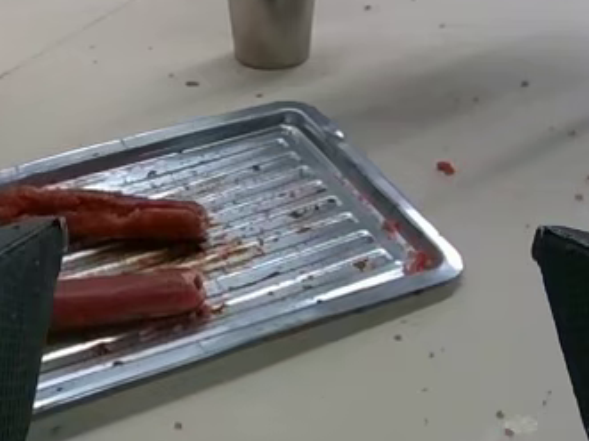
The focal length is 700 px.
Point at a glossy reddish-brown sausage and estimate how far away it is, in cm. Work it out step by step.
Location: (112, 299)
Endpoints: (125, 275), (129, 323)
Size in pixels = sqrt((129 - 125)**2 + (323 - 275)**2) = 48 px
True size ~ 1.6 cm
Distance from the camera = focal length * true size / size in pixels = 700 * 1.6 / 48 = 23.3 cm
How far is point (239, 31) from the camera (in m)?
0.435
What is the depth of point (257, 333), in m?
0.236
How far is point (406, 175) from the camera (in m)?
0.325
